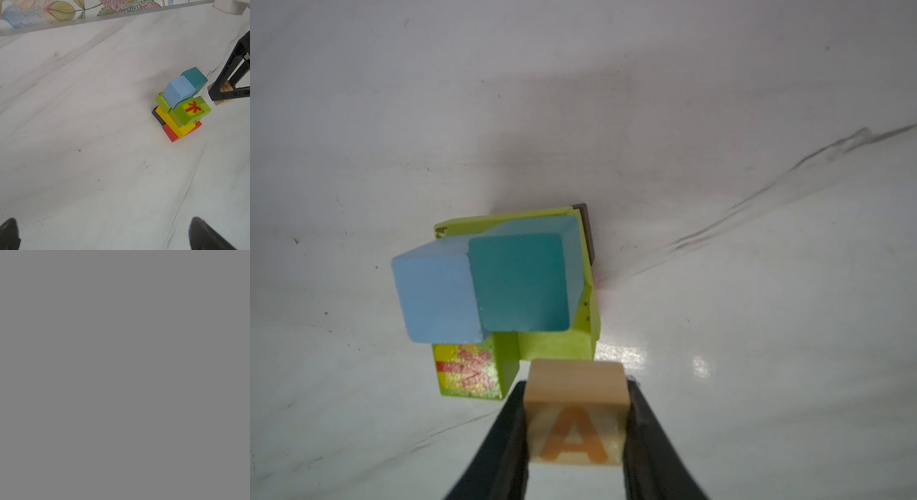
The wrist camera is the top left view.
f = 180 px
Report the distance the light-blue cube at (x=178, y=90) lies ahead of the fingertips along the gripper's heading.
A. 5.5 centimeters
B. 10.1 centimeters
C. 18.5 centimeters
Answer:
C.
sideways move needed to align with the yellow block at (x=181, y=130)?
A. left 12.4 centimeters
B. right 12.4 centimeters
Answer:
B.
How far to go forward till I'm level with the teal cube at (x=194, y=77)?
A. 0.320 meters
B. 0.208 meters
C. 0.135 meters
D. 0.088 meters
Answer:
B.
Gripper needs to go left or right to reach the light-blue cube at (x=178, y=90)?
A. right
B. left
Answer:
A.
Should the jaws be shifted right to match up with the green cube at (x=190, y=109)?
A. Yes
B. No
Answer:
A.
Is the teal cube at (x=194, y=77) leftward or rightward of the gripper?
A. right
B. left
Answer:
A.
